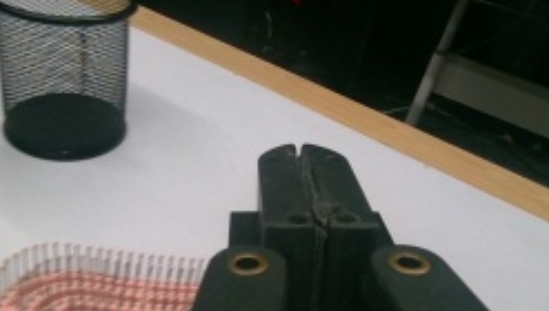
Q1. Estimate the camera's range to the cup at pixel (58, 63). Measure in centimeters.
A1. 27.6 centimetres

Q2. Say whether the surface at (25, 158) sits closer to the lens than the surface at (374, 41) does. True or false?
A2. true

Q3. Looking at this photo, what's the depth of the surface at (312, 241) (centimeters)?
A3. 7.7 centimetres

